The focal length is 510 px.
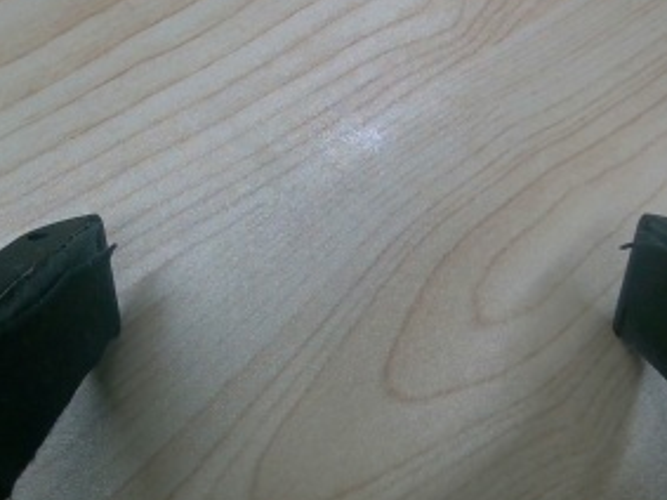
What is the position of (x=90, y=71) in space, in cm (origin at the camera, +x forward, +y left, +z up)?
(11.8, 5.7, 4.2)

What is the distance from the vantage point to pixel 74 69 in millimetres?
118

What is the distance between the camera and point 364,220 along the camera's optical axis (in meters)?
0.10

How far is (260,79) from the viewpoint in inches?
4.63

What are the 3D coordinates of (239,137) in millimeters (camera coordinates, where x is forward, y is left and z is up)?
(112, 21, 25)

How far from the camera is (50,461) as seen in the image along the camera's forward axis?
8.8 centimetres

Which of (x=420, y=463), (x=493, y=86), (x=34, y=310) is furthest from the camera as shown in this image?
(x=493, y=86)

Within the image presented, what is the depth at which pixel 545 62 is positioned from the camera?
4.77 inches

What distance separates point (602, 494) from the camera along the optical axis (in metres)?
0.09

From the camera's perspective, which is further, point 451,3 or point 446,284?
point 451,3

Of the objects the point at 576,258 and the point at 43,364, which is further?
the point at 576,258

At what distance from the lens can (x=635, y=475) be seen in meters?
0.09

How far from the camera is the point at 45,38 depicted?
0.12 meters

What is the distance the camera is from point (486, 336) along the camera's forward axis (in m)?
0.10

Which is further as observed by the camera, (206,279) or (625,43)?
(625,43)

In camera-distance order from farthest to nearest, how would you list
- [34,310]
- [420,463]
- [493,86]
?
[493,86] > [420,463] > [34,310]

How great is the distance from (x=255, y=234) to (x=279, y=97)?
3.4 cm

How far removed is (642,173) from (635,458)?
2.32 inches

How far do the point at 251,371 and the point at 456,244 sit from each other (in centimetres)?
4.8

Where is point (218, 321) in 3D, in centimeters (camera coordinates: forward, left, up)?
(9.7, 2.2, -1.4)

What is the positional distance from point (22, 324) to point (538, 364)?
85 millimetres

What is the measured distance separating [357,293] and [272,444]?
0.03 metres
